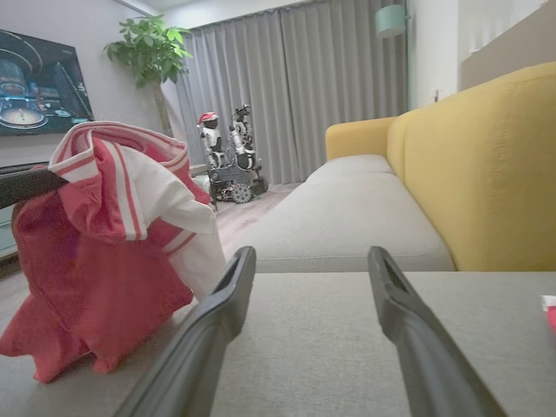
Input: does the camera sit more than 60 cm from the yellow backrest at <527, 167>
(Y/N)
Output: N
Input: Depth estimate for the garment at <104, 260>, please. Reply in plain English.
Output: About 28.2 cm.
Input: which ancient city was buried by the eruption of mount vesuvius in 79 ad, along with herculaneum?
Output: pompeii
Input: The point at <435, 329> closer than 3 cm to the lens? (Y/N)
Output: N
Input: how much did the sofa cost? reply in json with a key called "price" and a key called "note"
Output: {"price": null, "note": "can't tell the price from the photo"}
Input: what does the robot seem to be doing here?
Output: handling clothes on a sofa
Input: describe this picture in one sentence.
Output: a gripper's two dark fingers reach over a grey and yellow sofa with a red and white piece of clothing held up on the left, while a robot stands by grey curtains in the background.
